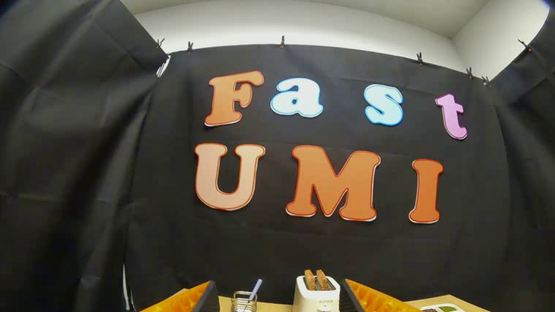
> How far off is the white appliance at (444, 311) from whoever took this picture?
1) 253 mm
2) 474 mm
2)
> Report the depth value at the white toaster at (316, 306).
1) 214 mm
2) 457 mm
2)
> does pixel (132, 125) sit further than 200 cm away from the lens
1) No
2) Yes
1)
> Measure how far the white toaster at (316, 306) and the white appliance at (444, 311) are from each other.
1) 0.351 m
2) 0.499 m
2)
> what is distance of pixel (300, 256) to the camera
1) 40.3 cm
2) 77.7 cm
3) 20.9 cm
2)
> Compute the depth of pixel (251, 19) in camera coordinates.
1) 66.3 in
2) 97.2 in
1)
